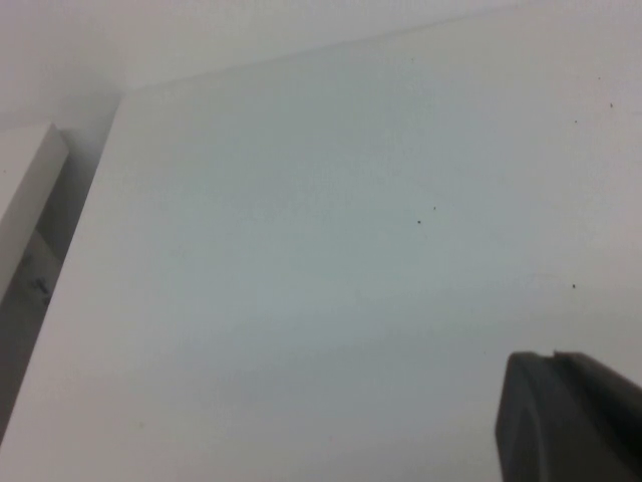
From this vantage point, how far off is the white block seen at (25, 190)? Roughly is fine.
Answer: 46 centimetres
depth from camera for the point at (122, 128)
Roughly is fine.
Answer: 48 centimetres
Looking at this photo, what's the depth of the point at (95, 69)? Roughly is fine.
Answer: 51 centimetres
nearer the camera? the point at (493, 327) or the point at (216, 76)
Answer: The point at (493, 327)
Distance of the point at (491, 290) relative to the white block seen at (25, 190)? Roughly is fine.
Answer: 35 centimetres
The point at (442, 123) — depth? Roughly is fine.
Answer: 40 centimetres
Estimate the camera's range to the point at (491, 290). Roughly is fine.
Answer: 29 centimetres
